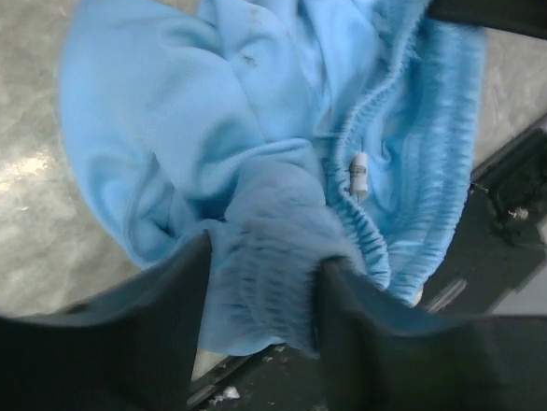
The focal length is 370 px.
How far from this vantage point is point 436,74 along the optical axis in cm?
22.6

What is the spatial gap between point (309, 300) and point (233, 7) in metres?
0.157

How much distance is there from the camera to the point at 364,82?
0.779 feet

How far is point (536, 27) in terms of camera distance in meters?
0.185

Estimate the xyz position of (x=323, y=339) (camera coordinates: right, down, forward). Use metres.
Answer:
(0.015, 0.041, 0.112)

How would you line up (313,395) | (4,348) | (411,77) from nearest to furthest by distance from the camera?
(4,348) → (411,77) → (313,395)

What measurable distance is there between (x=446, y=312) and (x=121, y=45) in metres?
0.328

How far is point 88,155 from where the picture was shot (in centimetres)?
19.1

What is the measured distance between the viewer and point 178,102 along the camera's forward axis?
181mm

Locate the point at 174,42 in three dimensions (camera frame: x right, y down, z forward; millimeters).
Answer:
(-49, -80, 178)

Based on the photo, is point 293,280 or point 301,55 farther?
point 301,55

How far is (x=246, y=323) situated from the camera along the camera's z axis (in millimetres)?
148

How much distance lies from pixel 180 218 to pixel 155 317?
12.0 centimetres

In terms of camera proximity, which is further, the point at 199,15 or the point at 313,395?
the point at 313,395

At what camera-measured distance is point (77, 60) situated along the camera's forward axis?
185 mm

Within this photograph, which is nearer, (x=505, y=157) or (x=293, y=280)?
(x=293, y=280)

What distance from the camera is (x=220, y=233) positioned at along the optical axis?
0.155 meters

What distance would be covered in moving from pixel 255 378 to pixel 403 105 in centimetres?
21.6

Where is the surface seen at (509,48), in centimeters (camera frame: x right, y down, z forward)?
(24.3, -16.2, 37.0)

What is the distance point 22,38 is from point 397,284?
25.3 centimetres

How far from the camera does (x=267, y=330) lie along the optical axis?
14.1 cm

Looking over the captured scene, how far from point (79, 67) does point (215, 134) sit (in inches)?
3.04

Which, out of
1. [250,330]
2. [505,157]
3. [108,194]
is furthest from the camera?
[505,157]
